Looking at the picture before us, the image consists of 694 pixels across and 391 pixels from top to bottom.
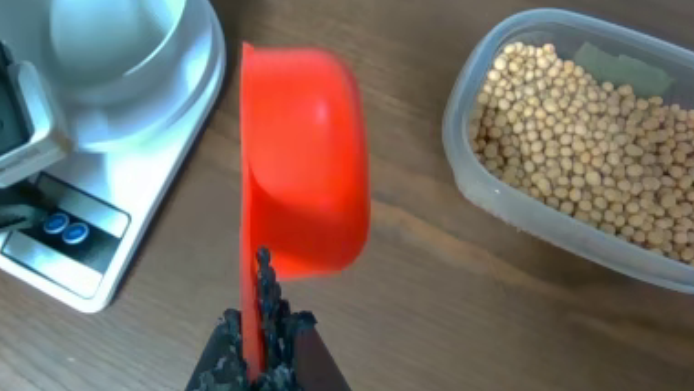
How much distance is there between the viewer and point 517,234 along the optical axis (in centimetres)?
37.3

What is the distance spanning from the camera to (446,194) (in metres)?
0.38

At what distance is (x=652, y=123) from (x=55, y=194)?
0.34m

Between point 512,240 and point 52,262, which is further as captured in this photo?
point 512,240

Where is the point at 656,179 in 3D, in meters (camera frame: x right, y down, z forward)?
(0.156, -0.009, 0.333)

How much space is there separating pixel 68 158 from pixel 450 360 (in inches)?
9.95

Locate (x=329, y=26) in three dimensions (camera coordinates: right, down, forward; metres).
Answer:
(-0.013, -0.116, 0.404)

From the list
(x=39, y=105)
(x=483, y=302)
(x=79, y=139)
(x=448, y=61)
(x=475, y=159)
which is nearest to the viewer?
(x=39, y=105)

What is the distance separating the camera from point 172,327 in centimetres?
34.2

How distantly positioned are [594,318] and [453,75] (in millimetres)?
166

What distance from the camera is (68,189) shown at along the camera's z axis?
0.34 metres

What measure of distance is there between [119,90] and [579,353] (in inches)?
11.50

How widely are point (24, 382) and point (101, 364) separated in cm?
4.7

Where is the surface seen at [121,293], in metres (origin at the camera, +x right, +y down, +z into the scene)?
(-0.136, 0.059, 0.344)

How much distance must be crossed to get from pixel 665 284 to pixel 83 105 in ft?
1.02

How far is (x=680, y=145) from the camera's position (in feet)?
1.13

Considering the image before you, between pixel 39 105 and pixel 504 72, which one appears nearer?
pixel 39 105

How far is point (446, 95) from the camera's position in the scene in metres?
0.40

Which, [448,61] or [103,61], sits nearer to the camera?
[103,61]

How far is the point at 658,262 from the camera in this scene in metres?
0.29

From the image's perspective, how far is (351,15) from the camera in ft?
1.34

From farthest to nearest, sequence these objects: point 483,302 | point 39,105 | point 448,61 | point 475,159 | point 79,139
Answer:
1. point 448,61
2. point 483,302
3. point 79,139
4. point 475,159
5. point 39,105

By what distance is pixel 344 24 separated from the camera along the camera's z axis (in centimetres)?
40.5
